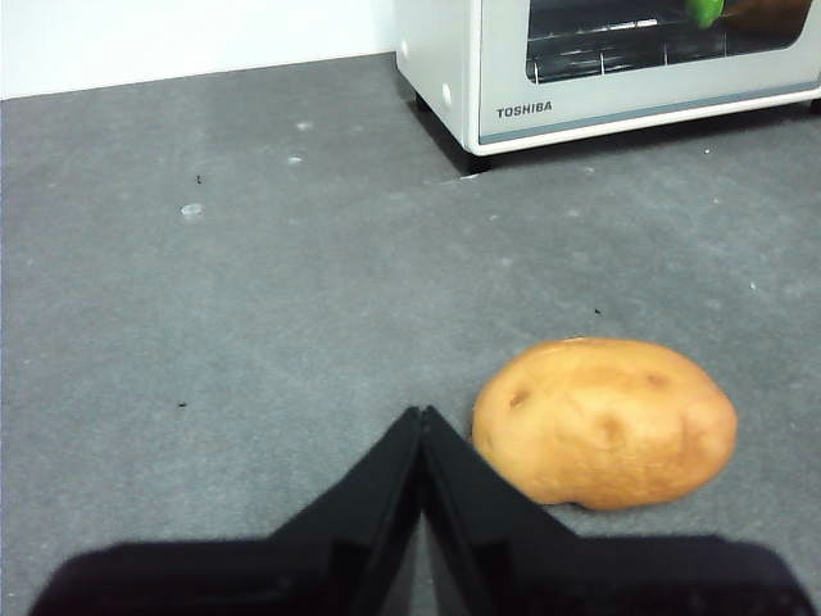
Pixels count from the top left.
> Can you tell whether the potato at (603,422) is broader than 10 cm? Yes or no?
No
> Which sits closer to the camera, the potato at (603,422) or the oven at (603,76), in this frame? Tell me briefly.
Should be the potato.
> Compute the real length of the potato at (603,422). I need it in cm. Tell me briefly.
Somewhere around 9.3 cm.
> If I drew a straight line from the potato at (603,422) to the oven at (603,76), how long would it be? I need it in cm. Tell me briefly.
Estimated: 29.6 cm.
